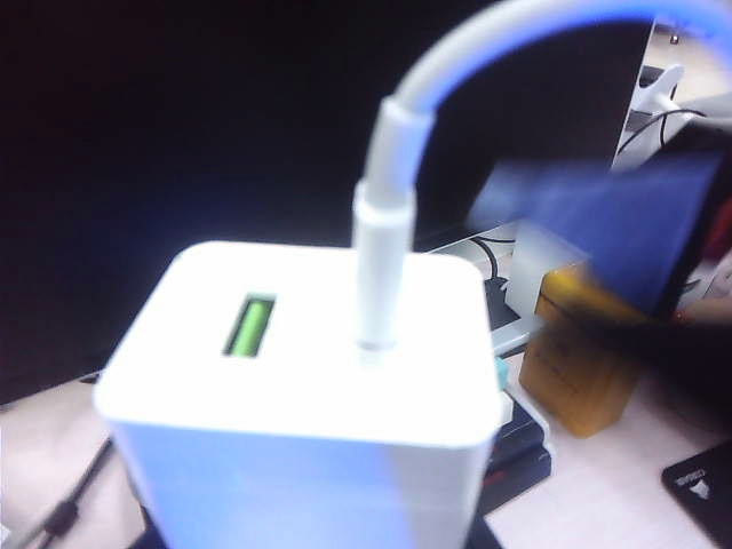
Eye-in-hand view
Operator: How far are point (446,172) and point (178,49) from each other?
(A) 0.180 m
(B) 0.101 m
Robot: (A)
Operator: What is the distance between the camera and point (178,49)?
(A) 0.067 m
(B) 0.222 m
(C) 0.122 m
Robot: (B)
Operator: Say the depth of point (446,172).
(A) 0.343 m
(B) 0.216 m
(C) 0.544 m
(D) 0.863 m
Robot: (A)
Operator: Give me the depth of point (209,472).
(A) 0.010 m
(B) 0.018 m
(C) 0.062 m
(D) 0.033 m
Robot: (C)
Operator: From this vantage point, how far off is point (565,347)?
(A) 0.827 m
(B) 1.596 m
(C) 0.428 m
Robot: (C)
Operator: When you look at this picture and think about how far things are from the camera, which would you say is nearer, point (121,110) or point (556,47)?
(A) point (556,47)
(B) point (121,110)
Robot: (B)
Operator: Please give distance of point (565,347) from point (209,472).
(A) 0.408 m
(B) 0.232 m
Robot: (A)
